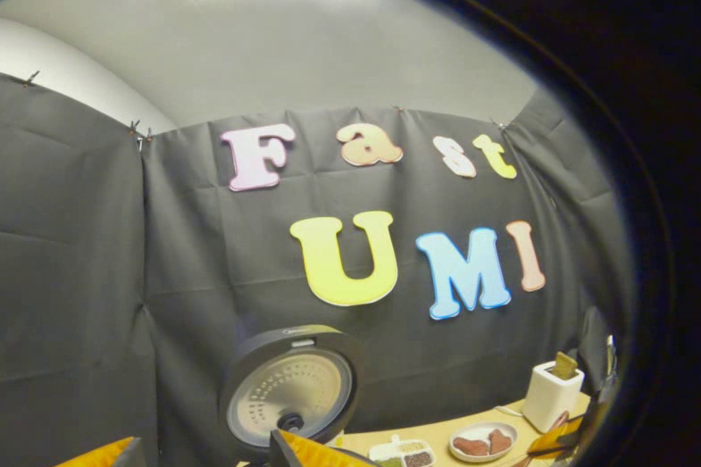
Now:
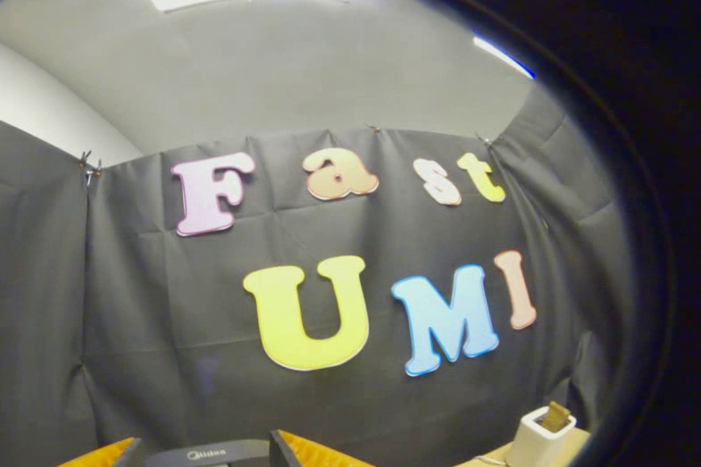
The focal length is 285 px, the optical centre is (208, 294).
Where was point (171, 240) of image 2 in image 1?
[225, 194]
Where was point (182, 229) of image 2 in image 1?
[234, 185]
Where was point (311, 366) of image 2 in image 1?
[349, 302]
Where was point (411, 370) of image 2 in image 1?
[434, 313]
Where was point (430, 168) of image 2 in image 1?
[448, 144]
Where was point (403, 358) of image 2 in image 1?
[427, 302]
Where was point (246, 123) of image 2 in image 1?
[280, 100]
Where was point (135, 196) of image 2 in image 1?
[188, 158]
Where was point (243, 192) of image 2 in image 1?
[286, 156]
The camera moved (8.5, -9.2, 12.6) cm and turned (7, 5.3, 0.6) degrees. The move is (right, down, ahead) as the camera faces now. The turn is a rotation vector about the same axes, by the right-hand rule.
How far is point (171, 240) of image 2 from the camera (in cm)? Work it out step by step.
In image 1: (225, 194)
Lens distortion: too large to triangulate
Estimated depth ≈ 93.5 cm
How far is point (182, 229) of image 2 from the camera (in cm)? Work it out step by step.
In image 1: (234, 185)
Lens distortion: too large to triangulate
Estimated depth ≈ 93.9 cm
